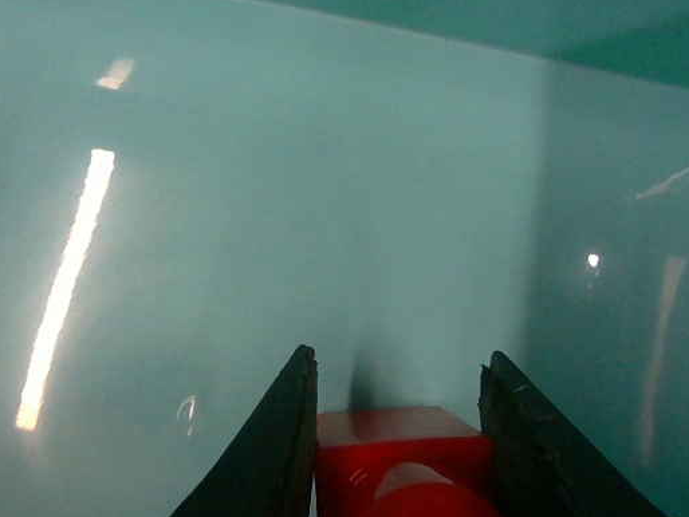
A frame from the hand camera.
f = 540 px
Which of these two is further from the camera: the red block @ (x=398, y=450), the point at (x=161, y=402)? point at (x=161, y=402)
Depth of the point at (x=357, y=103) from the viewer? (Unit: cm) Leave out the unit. 13.7
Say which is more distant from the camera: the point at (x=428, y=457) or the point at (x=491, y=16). point at (x=491, y=16)
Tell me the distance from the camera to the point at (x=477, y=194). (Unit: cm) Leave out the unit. 13.7
